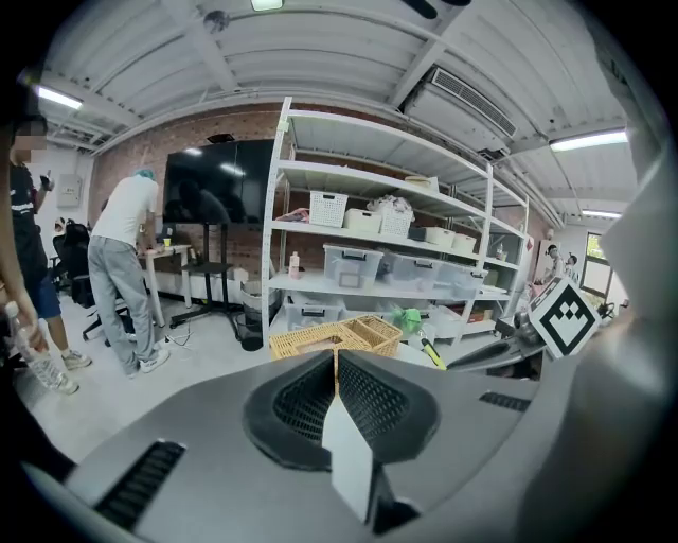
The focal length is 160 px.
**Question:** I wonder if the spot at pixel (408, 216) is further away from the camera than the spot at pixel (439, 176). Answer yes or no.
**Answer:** No

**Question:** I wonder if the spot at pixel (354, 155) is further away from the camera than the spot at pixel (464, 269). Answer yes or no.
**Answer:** Yes

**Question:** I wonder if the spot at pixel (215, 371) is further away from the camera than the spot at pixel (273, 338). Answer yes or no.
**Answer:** Yes

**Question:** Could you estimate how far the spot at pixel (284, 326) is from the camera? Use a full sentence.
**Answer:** The spot at pixel (284, 326) lies at roughly 55.8 inches from the camera.

